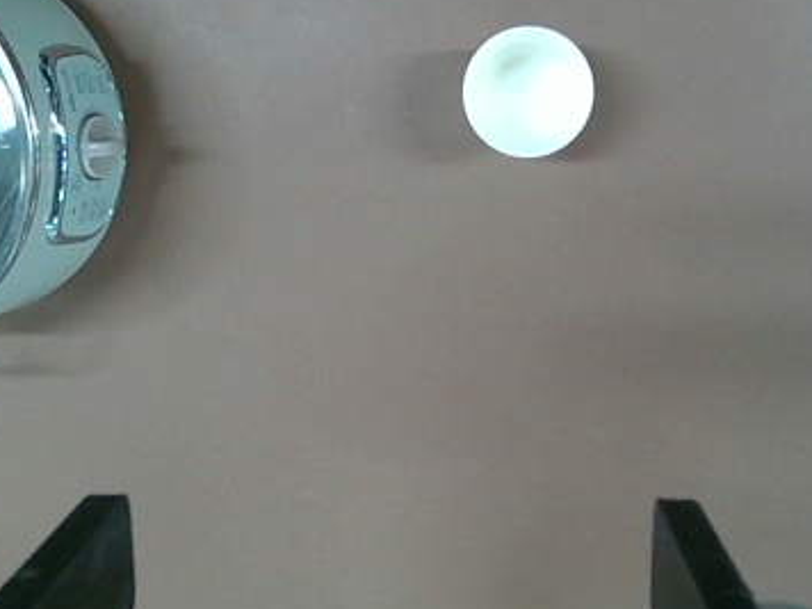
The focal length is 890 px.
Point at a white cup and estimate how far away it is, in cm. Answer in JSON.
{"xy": [528, 78], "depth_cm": 52.5}
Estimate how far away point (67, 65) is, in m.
0.532
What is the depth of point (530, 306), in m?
0.622
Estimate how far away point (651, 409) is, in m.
0.626
